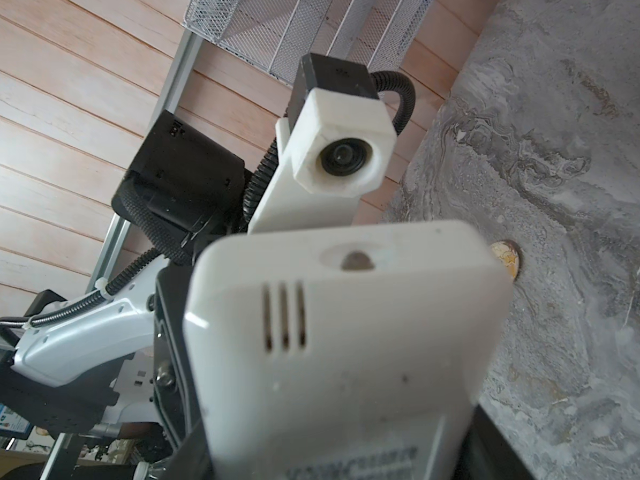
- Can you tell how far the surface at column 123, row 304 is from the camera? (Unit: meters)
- 0.303 m
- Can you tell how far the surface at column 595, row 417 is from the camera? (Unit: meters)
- 0.294 m
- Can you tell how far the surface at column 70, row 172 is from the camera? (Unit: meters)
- 0.634 m
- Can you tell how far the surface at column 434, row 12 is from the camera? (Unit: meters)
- 0.632 m
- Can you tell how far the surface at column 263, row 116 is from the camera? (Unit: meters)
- 0.655 m
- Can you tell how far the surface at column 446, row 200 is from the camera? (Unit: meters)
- 0.541 m
